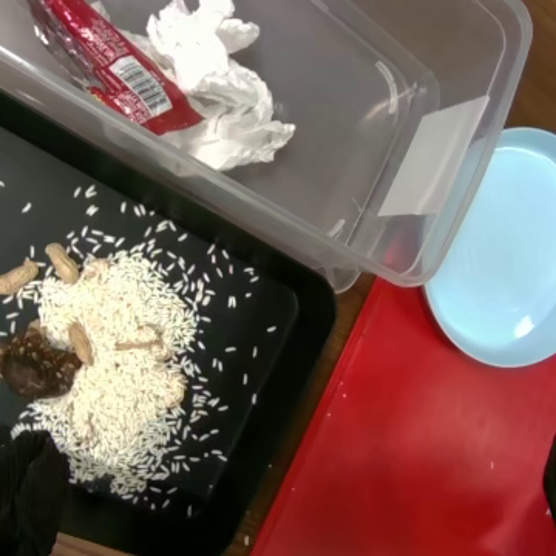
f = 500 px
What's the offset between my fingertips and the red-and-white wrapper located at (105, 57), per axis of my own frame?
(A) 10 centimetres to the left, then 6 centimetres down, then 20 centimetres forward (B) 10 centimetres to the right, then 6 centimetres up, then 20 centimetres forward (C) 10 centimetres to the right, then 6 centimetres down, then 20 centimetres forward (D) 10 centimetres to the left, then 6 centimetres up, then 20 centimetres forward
D
